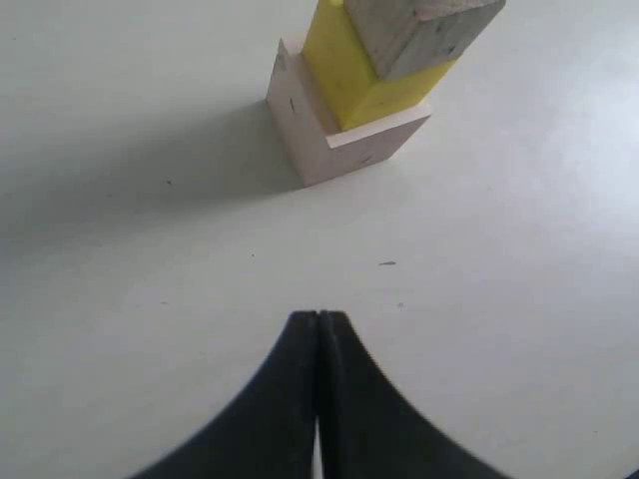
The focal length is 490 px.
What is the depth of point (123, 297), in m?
0.33
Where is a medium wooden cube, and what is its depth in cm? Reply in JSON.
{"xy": [409, 37], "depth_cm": 22.4}
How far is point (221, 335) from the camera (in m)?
0.34
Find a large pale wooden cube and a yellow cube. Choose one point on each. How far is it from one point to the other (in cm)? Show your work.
Large pale wooden cube: at (324, 154), depth ≈ 32.4 cm
Yellow cube: at (360, 99), depth ≈ 27.7 cm
Difference across the image ≈ 3.2 cm
Depth difference = 32.4 - 27.7 = 4.7 cm
Distance = √(difference across the image² + depth difference²) = √(3.2² + 4.7²) = 5.7 cm
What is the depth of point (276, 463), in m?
0.06
